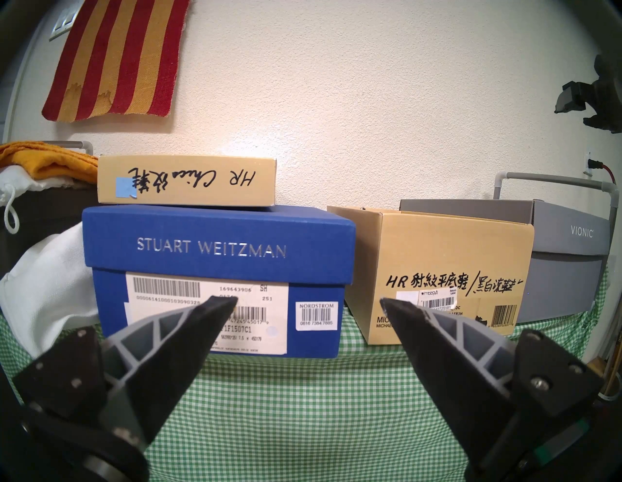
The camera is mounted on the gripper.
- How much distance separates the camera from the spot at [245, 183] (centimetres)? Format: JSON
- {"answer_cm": 18.9}
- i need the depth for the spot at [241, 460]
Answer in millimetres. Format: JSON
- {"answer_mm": 211}
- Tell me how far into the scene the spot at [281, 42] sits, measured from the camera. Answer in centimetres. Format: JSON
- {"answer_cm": 40.8}
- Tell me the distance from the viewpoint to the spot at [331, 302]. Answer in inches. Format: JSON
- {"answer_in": 6.0}
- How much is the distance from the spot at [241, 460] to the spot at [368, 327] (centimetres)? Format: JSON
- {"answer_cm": 20.5}
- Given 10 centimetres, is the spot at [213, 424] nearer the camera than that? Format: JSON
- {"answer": false}
